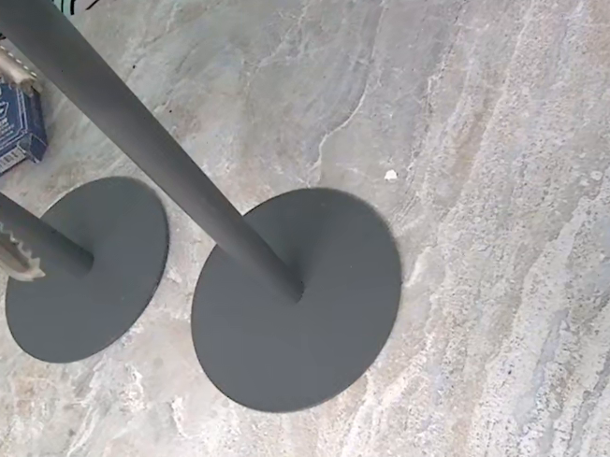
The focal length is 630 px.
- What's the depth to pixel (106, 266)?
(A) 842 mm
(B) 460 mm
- B
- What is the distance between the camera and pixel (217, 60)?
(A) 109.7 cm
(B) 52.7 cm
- B
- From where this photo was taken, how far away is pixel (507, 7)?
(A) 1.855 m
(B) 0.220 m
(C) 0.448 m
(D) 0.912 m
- C
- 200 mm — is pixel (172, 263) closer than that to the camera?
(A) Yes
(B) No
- B
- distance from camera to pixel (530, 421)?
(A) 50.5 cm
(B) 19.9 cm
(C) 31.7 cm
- C
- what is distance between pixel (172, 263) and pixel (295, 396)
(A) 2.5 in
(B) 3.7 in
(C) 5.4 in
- C
